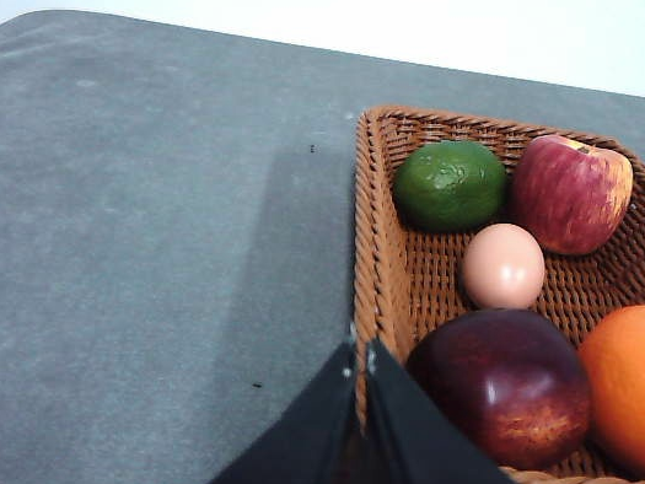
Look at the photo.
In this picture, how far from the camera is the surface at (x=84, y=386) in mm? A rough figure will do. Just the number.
253
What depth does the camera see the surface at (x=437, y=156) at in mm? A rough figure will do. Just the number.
334
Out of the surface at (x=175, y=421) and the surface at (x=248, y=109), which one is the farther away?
surface at (x=248, y=109)
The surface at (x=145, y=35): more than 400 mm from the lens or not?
yes
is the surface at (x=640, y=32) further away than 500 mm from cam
yes
